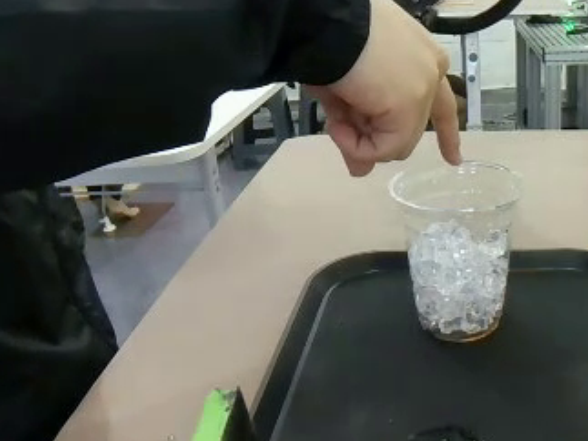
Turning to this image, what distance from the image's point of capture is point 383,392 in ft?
1.330

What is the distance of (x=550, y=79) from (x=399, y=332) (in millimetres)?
1978

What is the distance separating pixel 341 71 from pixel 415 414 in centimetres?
20.5

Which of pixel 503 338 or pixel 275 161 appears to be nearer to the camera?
pixel 503 338

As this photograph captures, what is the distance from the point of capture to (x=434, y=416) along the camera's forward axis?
0.378m

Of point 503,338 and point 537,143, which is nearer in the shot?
point 503,338

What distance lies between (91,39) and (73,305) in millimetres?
317

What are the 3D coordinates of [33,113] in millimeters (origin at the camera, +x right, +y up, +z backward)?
(-110, 42, -261)

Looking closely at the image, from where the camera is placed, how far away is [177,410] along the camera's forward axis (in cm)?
41.9

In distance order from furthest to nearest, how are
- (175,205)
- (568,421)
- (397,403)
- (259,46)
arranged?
1. (175,205)
2. (397,403)
3. (568,421)
4. (259,46)

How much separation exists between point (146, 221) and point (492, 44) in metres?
2.099

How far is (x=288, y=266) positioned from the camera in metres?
0.581

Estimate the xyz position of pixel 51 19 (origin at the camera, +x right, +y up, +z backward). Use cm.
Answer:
(-10.2, 7.9, -25.0)

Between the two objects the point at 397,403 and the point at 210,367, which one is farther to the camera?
the point at 210,367

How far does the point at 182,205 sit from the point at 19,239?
2.728 metres

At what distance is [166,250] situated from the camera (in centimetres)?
272.9

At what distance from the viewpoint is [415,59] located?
354 millimetres

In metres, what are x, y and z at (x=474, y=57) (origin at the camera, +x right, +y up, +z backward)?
(0.626, 0.575, -2.211)

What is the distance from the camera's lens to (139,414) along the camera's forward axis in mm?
419

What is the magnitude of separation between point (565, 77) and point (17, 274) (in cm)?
232.9

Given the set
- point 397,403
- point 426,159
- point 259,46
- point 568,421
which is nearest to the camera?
point 259,46

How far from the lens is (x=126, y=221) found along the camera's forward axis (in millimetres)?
3078

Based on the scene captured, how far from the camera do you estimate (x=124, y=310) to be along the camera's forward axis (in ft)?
7.620
